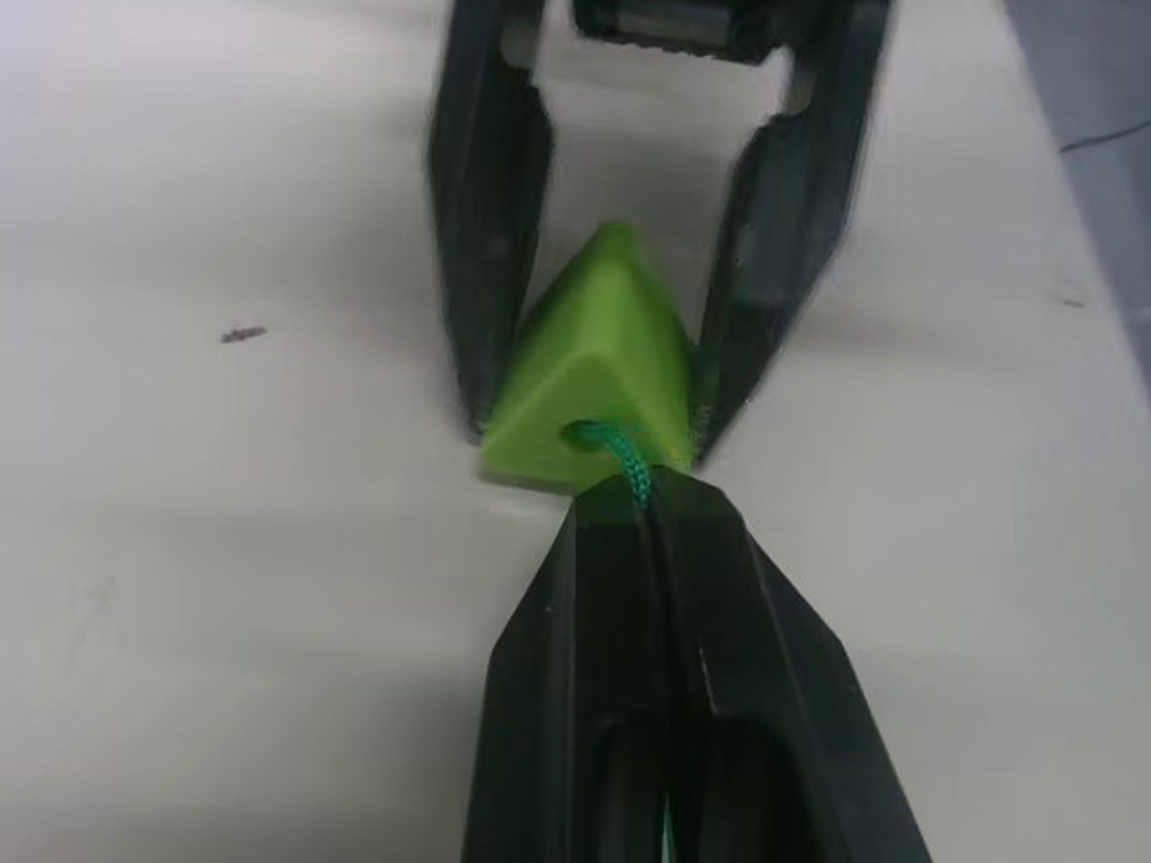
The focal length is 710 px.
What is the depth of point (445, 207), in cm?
9.7
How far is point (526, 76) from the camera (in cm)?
10.3
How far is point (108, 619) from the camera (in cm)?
9.3
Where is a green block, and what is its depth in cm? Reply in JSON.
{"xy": [601, 346], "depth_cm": 9.5}
